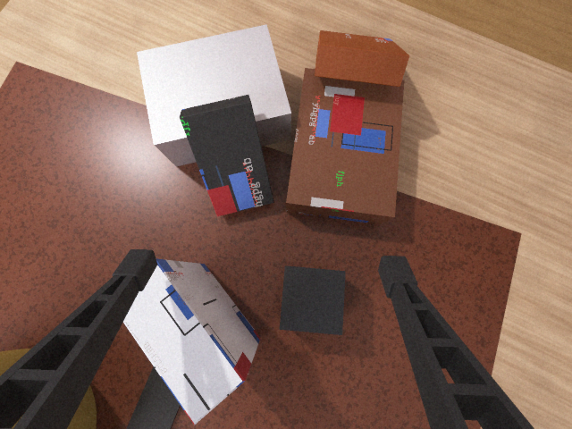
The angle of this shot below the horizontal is 79 deg.
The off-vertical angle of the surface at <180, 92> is 90 deg.
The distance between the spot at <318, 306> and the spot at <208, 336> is 7.5cm.
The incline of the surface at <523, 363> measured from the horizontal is 0 deg.
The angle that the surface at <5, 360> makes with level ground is 86 deg.
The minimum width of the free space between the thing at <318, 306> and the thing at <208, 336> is 1.9cm.
